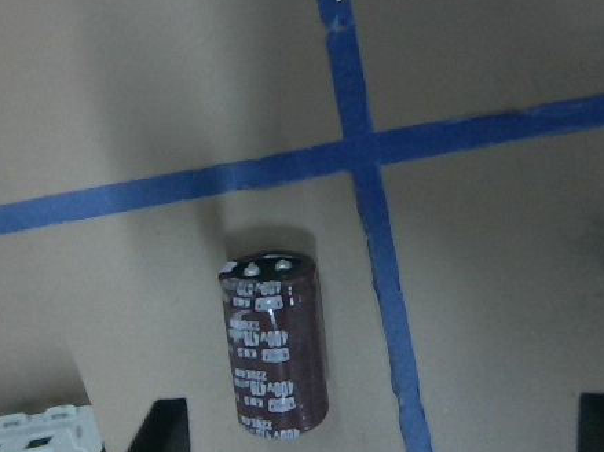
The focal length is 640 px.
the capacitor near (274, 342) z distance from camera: 0.188 m.
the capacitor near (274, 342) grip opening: 0.030 m.
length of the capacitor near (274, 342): 0.058 m.
